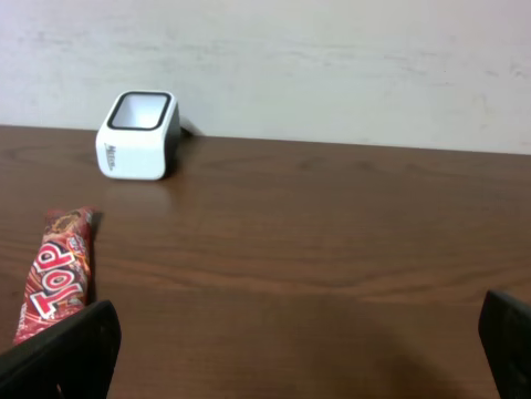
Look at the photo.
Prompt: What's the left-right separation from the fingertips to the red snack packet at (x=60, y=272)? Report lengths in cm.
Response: Left 19.8 cm.

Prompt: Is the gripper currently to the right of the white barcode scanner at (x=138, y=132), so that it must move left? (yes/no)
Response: Yes.

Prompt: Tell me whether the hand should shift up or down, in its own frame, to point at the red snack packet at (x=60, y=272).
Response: Down.

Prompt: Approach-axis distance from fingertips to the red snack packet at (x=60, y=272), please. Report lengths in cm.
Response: 17.6 cm.

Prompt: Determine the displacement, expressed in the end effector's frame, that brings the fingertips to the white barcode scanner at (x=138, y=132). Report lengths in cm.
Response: Left 19.8 cm, down 4.2 cm, forward 37.7 cm.

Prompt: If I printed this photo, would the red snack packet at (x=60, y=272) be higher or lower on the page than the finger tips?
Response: Higher.

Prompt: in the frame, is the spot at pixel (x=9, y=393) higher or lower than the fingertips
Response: Lower.

